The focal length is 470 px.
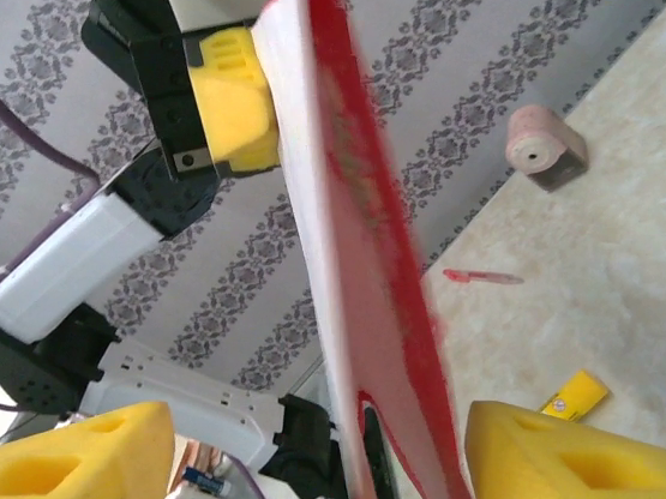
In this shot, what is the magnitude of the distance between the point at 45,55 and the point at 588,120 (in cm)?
70.9

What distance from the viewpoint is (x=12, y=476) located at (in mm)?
66

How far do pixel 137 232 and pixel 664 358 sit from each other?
406mm

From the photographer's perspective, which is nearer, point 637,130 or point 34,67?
point 637,130

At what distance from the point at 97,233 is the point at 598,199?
484 millimetres

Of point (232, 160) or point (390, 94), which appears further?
point (390, 94)

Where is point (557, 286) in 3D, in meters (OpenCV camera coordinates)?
(0.229, 0.037, 0.489)

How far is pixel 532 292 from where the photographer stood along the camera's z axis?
51.4cm

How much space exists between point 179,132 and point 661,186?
1.448ft

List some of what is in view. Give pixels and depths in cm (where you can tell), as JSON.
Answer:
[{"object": "red pen", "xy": [479, 277], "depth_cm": 60.1}, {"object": "red-bordered letter", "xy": [346, 241]}, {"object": "pink tape roll", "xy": [539, 144], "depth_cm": 52.3}]

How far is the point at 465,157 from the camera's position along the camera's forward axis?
0.725 metres

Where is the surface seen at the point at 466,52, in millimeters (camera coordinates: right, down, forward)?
(185, -275, 658)

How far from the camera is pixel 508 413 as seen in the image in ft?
0.277

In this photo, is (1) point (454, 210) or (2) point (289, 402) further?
(1) point (454, 210)

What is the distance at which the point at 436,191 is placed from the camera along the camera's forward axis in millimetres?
745

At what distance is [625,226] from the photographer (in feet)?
1.500

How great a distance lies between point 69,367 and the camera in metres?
0.416

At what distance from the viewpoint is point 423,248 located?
0.786 m
